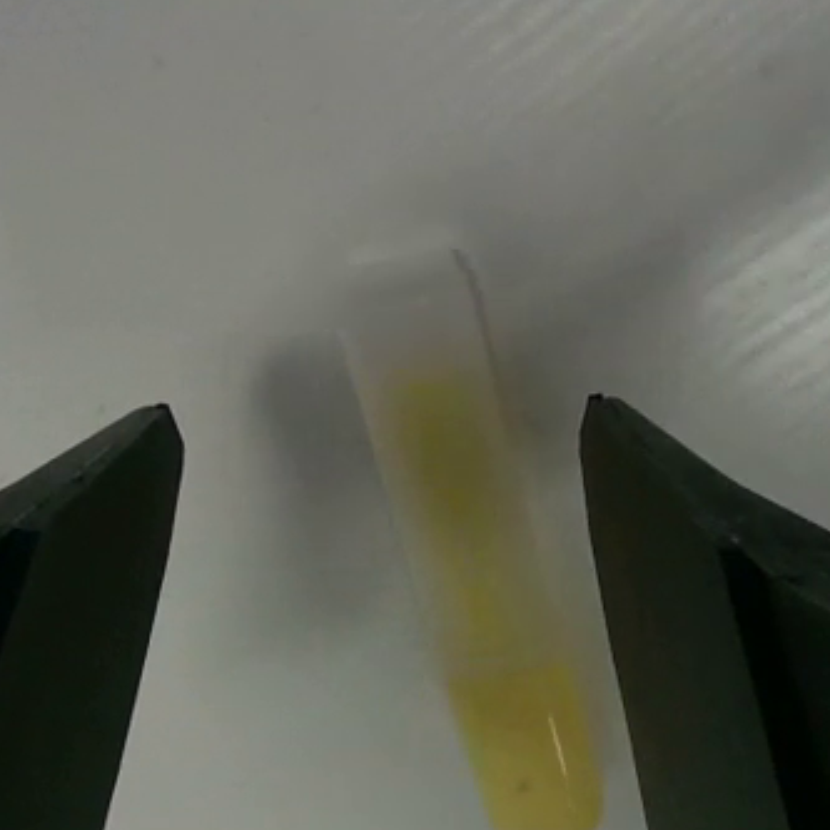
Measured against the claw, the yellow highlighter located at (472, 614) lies right.
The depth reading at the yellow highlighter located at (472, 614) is 185 millimetres.
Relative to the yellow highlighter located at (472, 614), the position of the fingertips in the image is higher.
